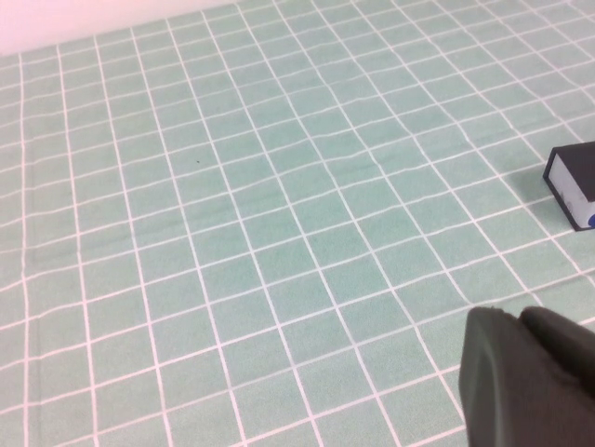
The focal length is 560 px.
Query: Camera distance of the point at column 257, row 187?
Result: approx. 536 mm
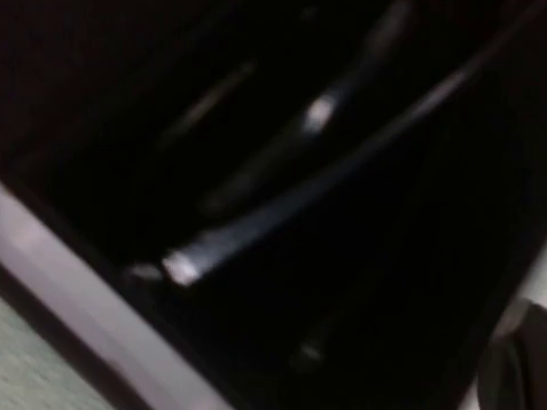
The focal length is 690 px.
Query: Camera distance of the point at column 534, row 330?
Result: approx. 98 mm
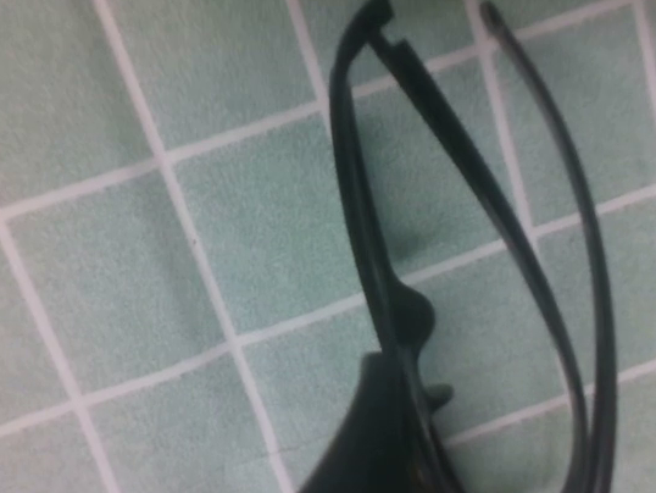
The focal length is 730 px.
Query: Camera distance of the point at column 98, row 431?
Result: approx. 175 mm
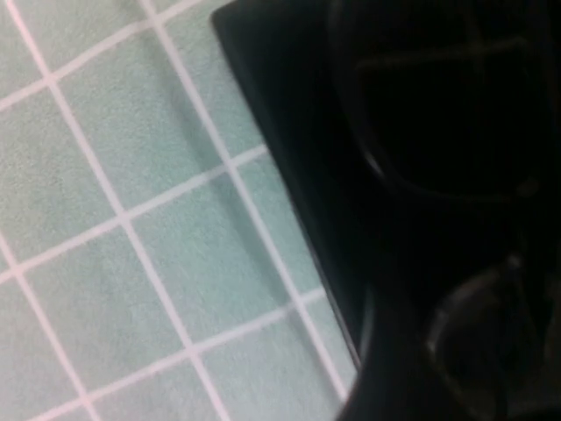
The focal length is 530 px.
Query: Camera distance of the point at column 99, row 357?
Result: approx. 172 mm
